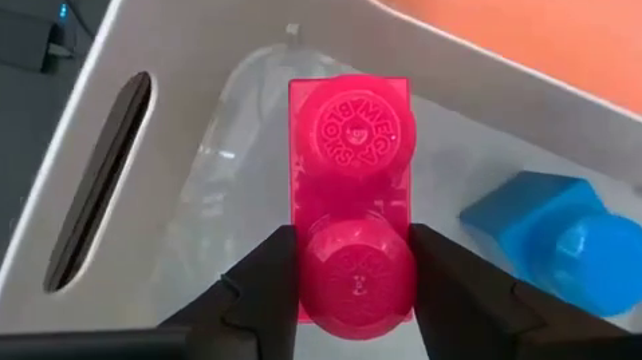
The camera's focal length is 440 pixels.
- the spot at (434, 279) depth (mm): 86
- the spot at (122, 308) depth (mm): 146
- distance from the spot at (122, 308) to the spot at (493, 268) (mm): 122
